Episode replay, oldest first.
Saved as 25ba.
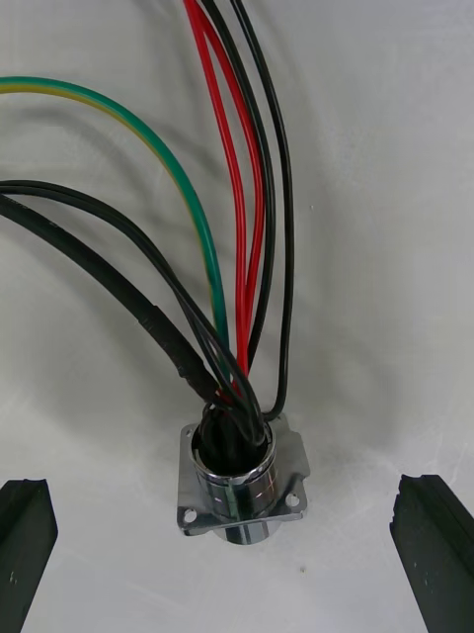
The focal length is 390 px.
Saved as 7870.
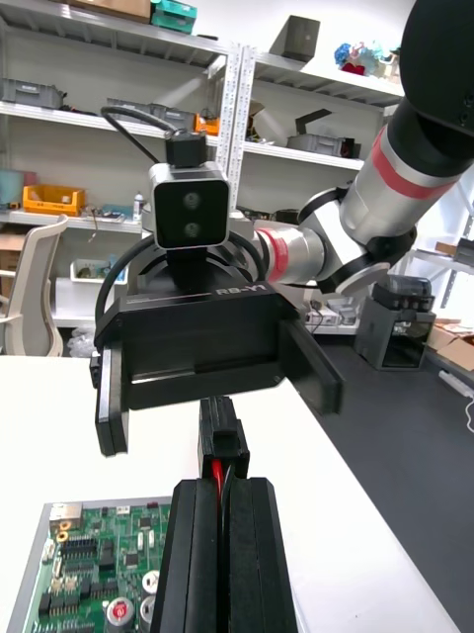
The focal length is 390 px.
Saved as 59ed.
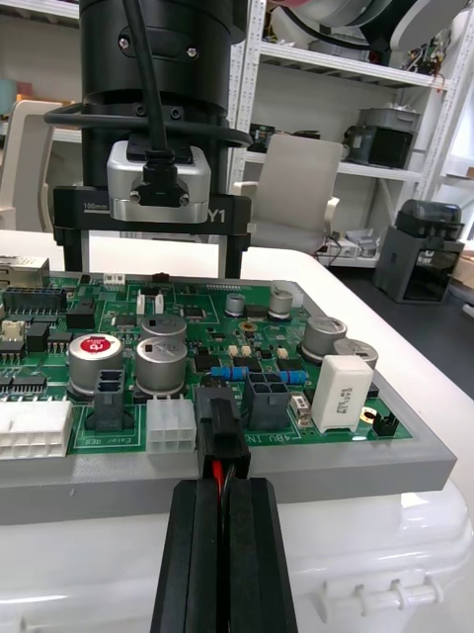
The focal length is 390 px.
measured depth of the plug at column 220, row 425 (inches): 4.3
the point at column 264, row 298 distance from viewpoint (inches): 9.2
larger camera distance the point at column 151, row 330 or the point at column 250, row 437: point at column 151, row 330
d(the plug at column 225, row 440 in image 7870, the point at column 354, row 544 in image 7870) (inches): 21.6
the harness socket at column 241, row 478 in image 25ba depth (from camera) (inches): 3.8
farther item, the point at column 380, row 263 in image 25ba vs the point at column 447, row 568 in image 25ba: point at column 380, row 263 in image 25ba
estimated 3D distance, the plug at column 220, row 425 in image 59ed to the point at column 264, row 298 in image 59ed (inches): 5.2
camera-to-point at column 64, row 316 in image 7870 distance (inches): 106.0
